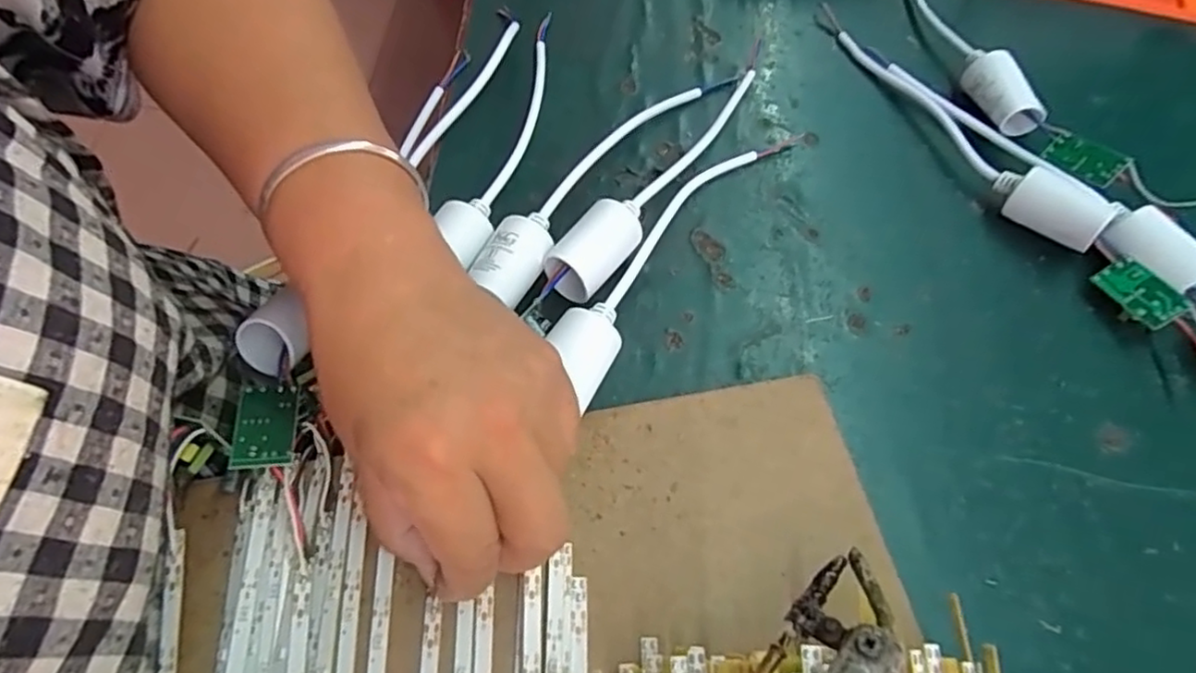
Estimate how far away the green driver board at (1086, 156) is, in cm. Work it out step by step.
Opposite edges: (1043, 130), (1126, 168)
Actual span: about 4.8 cm
Span in pixels = sqrt((1126 - 1043)^2 + (168 - 130)^2) = 91 px
Focal length: about 650 px
Distance = focal length * actual span / span in pixels = 650 * 4.8 / 91 = 34.3 cm
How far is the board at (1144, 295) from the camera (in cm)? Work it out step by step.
Opposite edges: (1103, 268), (1174, 321)
Actual span: about 4.1 cm
Span in pixels = sqrt((1174 - 1103)^2 + (321 - 268)^2) = 89 px
Distance = focal length * actual span / span in pixels = 650 * 4.1 / 89 = 29.9 cm
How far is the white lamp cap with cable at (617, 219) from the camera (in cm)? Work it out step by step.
Opposite edges: (754, 63), (544, 288)
Actual span: about 15.6 cm
Span in pixels = sqrt((754 - 544)^2 + (288 - 63)^2) = 308 px
Distance = focal length * actual span / span in pixels = 650 * 15.6 / 308 = 32.9 cm
